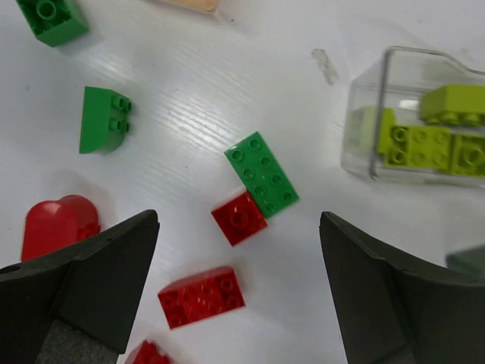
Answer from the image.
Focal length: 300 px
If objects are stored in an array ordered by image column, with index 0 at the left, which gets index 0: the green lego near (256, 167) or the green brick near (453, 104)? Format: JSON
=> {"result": "the green lego"}
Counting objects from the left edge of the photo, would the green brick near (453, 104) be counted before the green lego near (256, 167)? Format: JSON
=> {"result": "no"}
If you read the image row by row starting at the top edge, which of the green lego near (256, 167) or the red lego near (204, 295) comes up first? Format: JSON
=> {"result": "the green lego"}
